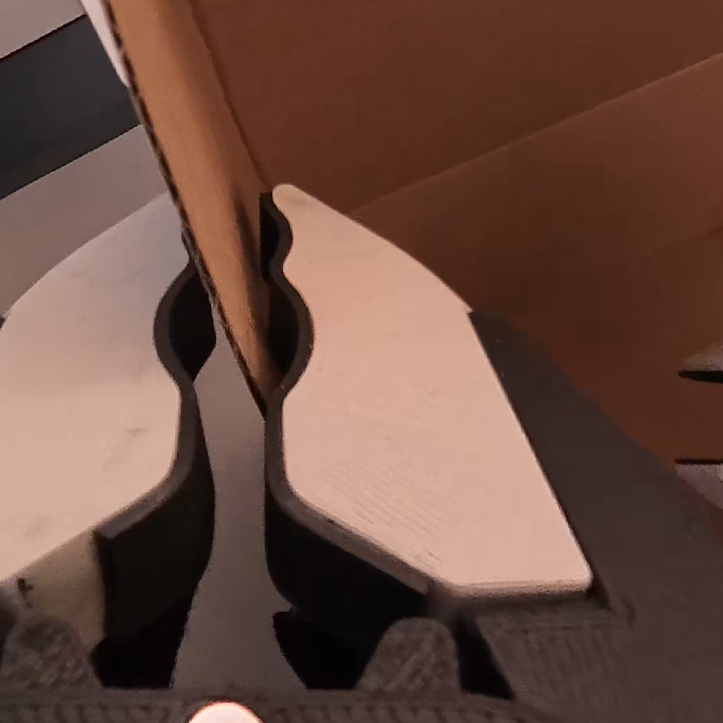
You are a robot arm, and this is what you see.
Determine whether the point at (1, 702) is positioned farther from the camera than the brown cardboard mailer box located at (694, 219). No.
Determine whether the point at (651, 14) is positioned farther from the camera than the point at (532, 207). No.
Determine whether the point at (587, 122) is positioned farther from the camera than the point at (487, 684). Yes.
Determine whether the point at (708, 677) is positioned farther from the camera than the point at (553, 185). No.
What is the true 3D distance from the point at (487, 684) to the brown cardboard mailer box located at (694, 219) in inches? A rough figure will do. 13 inches.
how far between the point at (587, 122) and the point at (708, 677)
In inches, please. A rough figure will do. 10 inches.
